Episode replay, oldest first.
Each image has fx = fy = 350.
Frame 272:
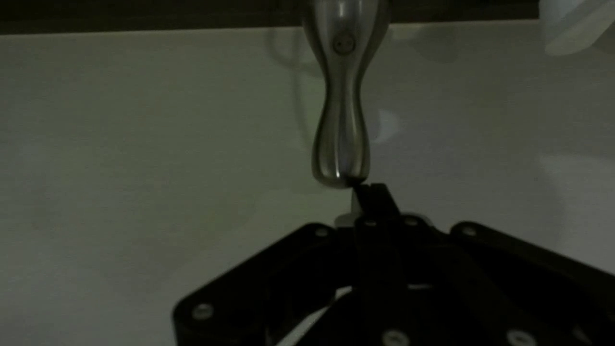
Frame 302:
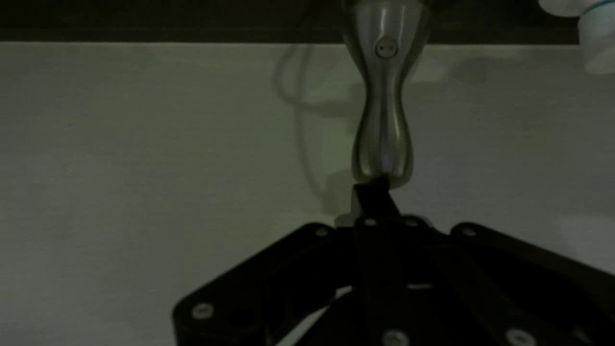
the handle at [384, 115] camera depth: 164 mm
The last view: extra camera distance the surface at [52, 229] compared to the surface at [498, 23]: 60 mm
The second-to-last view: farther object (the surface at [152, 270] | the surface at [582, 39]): The surface at [152, 270]
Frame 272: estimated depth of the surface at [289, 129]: 307 mm
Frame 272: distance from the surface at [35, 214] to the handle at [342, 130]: 322 mm
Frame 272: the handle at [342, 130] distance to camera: 163 mm
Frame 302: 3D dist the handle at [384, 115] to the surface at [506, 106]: 176 mm
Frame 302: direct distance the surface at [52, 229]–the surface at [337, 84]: 291 mm
